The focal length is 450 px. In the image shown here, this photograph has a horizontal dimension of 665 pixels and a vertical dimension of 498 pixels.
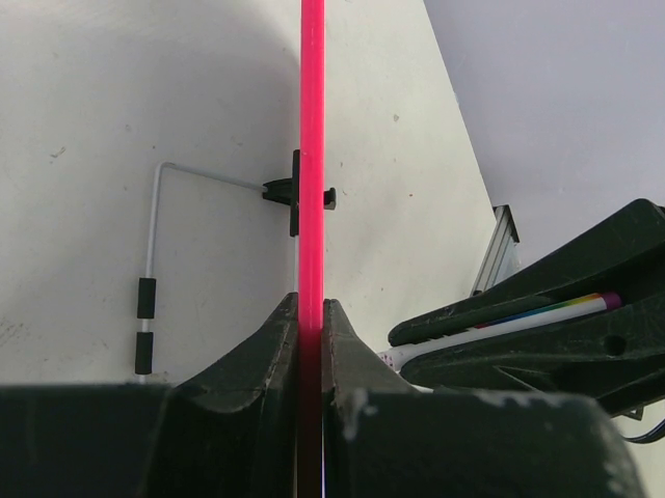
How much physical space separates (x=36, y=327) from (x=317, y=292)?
20.6 cm

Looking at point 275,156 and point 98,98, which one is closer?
point 98,98

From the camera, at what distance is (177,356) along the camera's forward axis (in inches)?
12.23

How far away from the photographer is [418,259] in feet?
1.930

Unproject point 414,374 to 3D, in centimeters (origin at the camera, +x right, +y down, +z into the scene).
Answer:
(3.3, 5.1, 18.1)

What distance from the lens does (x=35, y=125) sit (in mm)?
246

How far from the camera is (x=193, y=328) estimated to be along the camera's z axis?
321mm

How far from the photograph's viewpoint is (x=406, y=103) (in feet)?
1.878

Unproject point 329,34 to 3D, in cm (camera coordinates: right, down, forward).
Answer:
(-0.2, -21.5, 45.2)

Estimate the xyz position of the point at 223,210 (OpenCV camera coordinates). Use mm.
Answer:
(-83, -30, 345)

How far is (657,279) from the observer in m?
0.182

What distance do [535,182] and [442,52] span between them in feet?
0.905

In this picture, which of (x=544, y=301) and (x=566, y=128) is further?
(x=566, y=128)

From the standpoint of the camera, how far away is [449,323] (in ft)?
0.615

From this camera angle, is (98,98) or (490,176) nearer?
(98,98)

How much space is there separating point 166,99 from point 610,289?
287mm

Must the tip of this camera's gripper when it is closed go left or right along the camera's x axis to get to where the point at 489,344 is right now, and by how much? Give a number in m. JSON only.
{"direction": "right", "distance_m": 0.068}

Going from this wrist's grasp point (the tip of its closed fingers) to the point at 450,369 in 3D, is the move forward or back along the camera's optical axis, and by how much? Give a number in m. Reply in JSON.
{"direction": "forward", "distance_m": 0.031}

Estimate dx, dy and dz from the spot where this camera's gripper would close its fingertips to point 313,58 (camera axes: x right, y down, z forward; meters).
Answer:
(0.001, -0.070, -0.028)

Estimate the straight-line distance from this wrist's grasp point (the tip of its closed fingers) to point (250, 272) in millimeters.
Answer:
224

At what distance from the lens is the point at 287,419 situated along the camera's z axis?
0.083 metres

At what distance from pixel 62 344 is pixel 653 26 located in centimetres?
71.4

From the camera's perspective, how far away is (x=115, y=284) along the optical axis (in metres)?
0.278

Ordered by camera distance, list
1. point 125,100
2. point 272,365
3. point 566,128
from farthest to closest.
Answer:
point 566,128, point 125,100, point 272,365

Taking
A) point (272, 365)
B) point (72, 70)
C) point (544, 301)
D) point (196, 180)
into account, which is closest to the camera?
point (272, 365)

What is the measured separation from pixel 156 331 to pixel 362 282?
0.793 ft

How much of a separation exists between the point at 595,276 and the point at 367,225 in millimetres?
322
